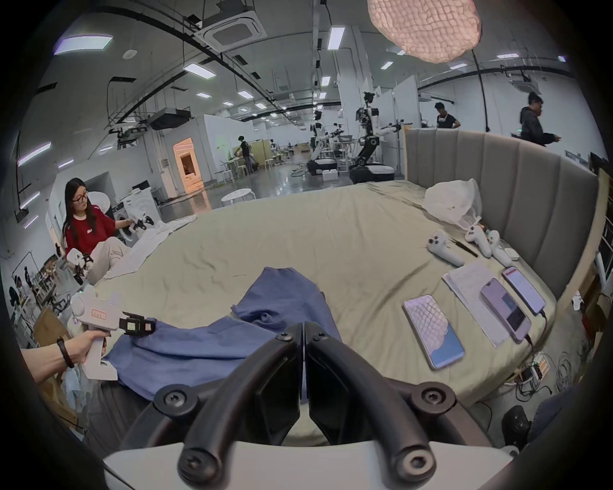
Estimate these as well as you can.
How far back from the lens is pixel x=200, y=370 in centimeters? Round it. Answer in a sentence.
Answer: The depth is 24 cm.
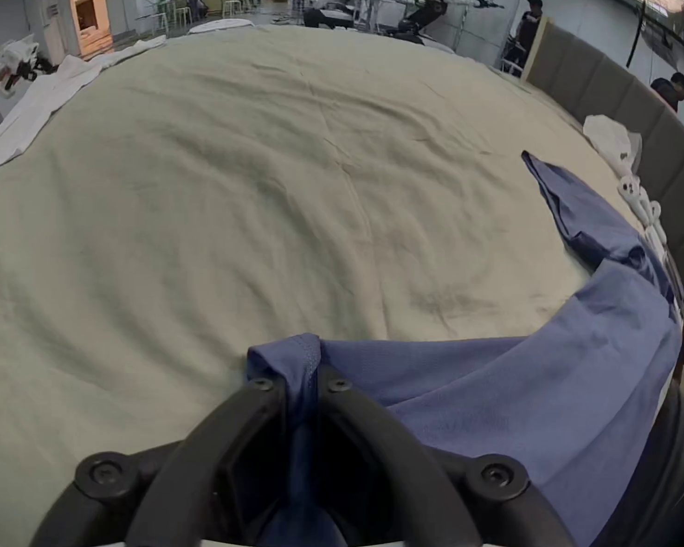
How far back from the lens is pixel x=452, y=122 in centimeters? Round it. Answer in a sentence.
Answer: The depth is 27 cm.
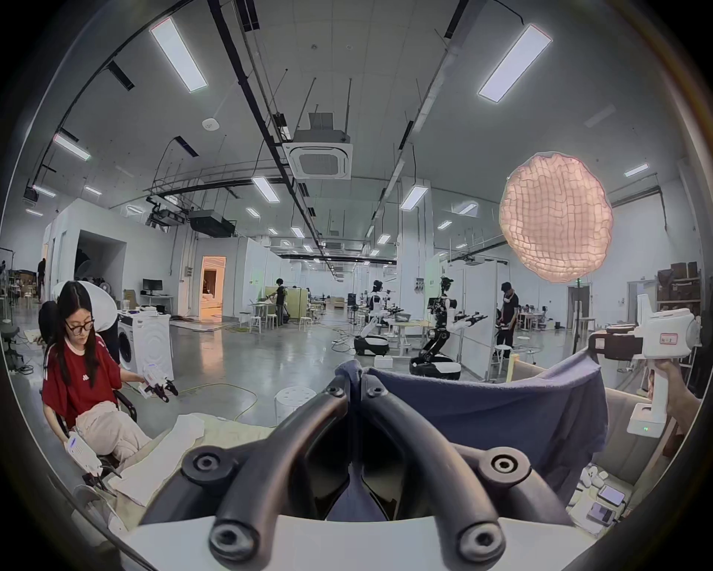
How far back from the lens is pixel x=474, y=315 in centimeters? Round it. Answer in a sentence.
Answer: The depth is 255 cm.
